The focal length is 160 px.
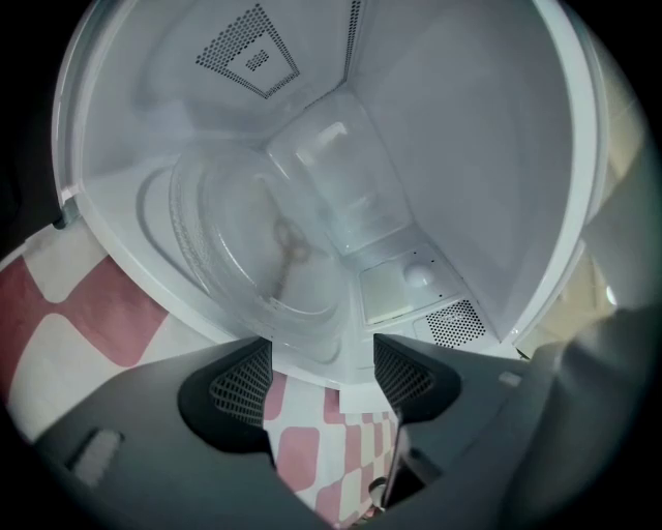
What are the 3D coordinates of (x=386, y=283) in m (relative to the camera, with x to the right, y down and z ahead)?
(0.089, 0.031, 0.225)

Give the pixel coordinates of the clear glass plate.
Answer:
(260, 260)

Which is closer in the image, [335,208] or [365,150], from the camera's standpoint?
[365,150]

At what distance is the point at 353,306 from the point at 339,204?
0.600ft

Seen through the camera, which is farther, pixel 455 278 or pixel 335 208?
pixel 335 208

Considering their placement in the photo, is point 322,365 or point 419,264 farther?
point 419,264

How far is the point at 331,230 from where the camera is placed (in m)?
0.297

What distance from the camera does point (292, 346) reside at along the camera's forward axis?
11.8 centimetres

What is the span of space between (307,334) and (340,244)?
202mm

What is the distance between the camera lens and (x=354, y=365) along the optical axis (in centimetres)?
16.5

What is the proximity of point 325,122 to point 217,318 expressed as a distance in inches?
11.40

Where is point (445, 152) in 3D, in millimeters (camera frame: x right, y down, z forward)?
(100, -93, 96)

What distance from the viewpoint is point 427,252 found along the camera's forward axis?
8.47 inches

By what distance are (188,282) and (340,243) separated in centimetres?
26.1

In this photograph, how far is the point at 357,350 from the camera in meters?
0.176

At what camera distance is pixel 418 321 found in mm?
162

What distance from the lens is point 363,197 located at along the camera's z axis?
265 mm

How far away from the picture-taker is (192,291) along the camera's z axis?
75mm
